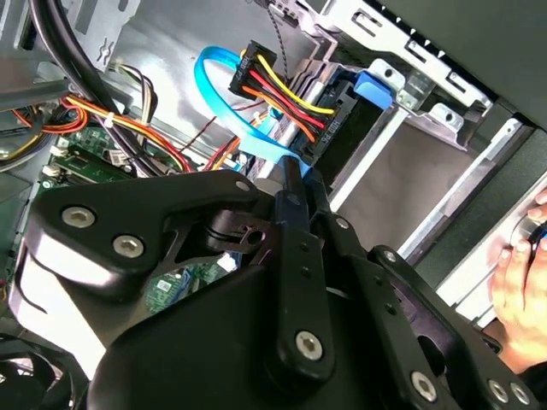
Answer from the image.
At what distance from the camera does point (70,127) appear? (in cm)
26.1 centimeters
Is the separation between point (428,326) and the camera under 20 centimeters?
yep
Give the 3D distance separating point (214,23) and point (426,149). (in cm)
19.3 centimeters
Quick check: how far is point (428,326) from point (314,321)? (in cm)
4.9 centimeters
